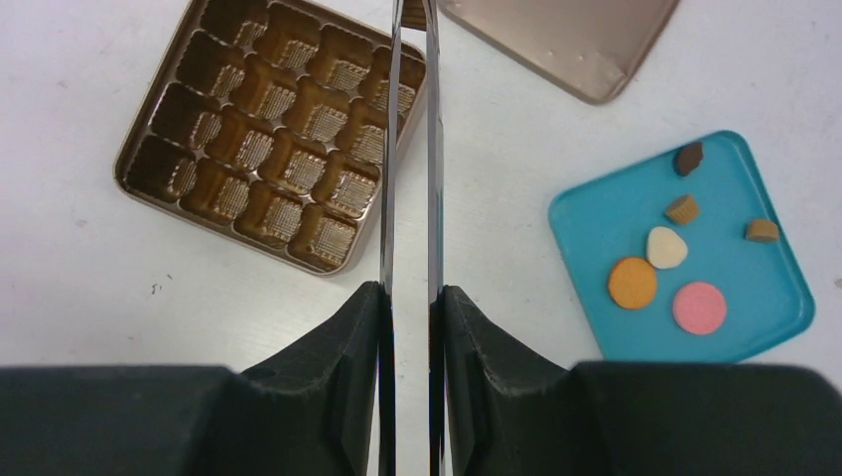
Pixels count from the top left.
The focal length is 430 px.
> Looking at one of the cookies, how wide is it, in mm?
The breadth of the cookies is about 33 millimeters.
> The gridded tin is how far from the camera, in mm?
From the lens, the gridded tin is about 353 millimeters away.
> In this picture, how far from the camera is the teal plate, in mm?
Along the camera's viewing axis, the teal plate is 363 millimeters out.
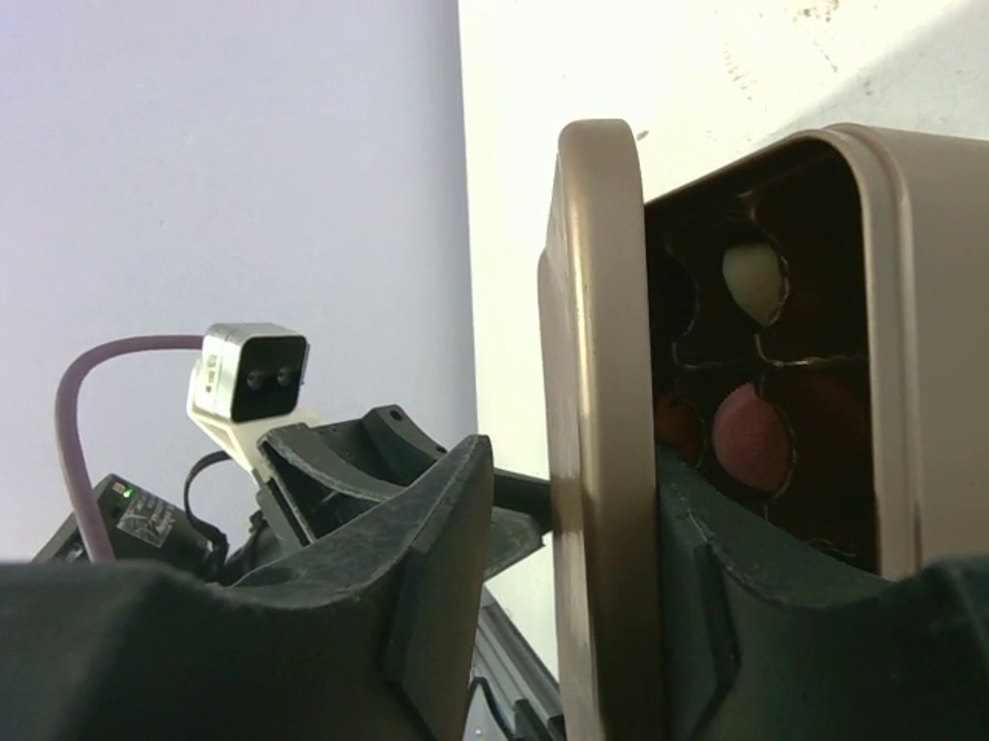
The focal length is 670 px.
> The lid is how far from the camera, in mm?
From the lens, the lid is about 113 millimeters away.
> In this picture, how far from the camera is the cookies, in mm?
Along the camera's viewing axis, the cookies are 185 millimeters out.
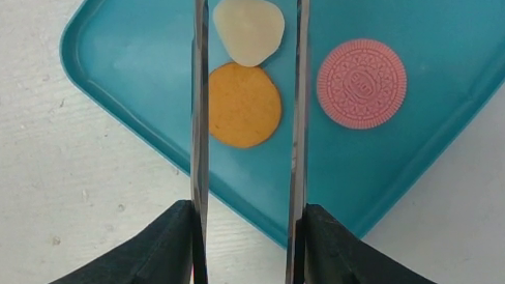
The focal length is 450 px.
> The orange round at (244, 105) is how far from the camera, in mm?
From the lens, the orange round at (244, 105) is about 227 millimeters away.
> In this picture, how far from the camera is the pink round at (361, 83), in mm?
Along the camera's viewing axis, the pink round at (361, 83) is 224 millimeters out.
